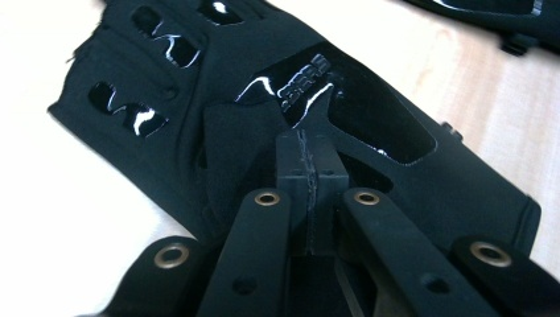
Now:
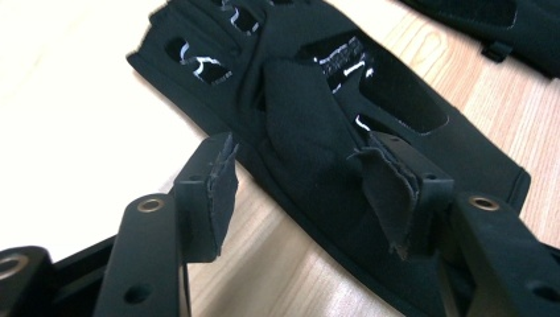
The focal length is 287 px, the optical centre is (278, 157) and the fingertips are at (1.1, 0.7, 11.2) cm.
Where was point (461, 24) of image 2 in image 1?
[472, 17]
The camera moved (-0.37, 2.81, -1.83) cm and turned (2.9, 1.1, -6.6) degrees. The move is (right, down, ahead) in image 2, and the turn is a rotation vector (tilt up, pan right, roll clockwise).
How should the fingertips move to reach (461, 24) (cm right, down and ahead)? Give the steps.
Match in image 1: (472, 17)
Lens distortion: small
With the camera's turn undone = (472, 17) rotated by (-2.9, -1.1, 6.6) degrees = (474, 58)
Disparity in y = 58 - 24 = 34 px
Pixels from centre = 58 - 157 = -99 px
Depth = (focal length · move down - pixels from centre · move ahead) / disparity = (287 · 2.81 - (-99) · (-1.83)) / 34 = (806.47 - 181.17) / 34 = 625.3 / 34 = 18.4 cm
Right of the camera ≈ 11.9 cm
Down from the camera ≈ -8.7 cm
From the fingertips = (right, down, depth) - fingertips = (11.9, -8.7, 18.4) - (1.1, 0.7, 11.2) = (10.8, -9.4, 7.2) cm
Between the fingers? no
